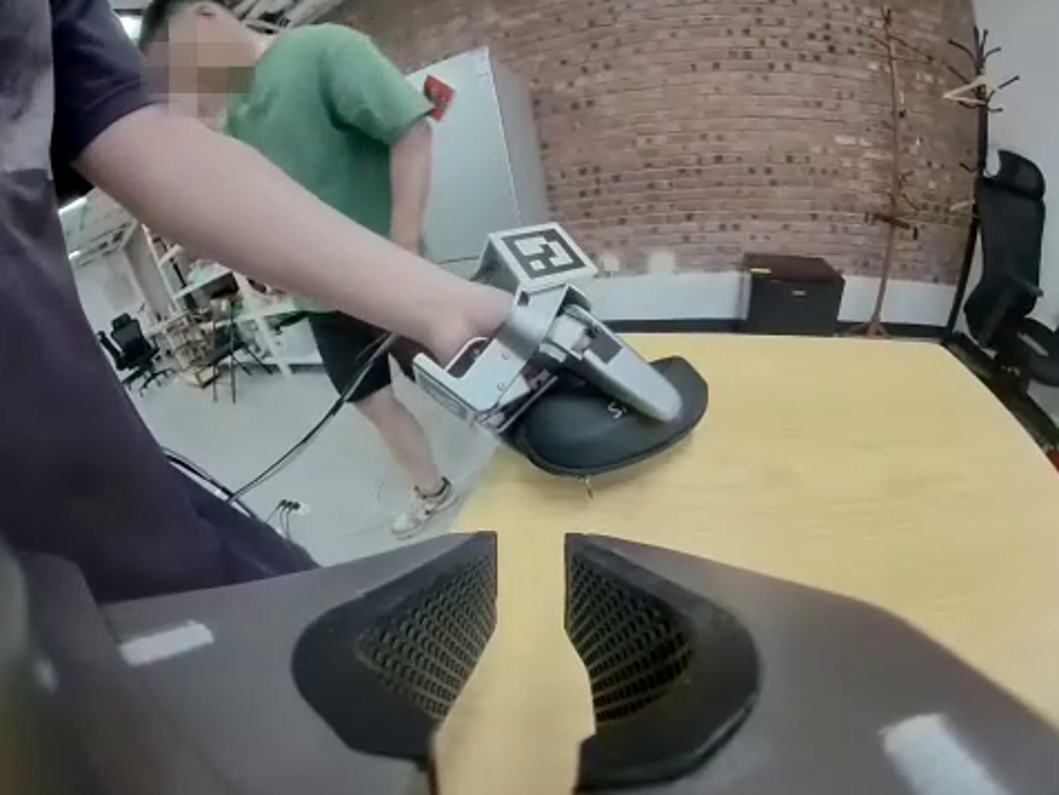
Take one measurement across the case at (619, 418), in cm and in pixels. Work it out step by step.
Real span ~ 15.1 cm
Edge pixels: (507, 441), (706, 402)
Apparent span = sqrt((706 - 507)**2 + (441 - 402)**2) = 203 px
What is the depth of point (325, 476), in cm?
132.0
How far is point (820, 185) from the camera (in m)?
1.248
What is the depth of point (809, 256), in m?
1.442
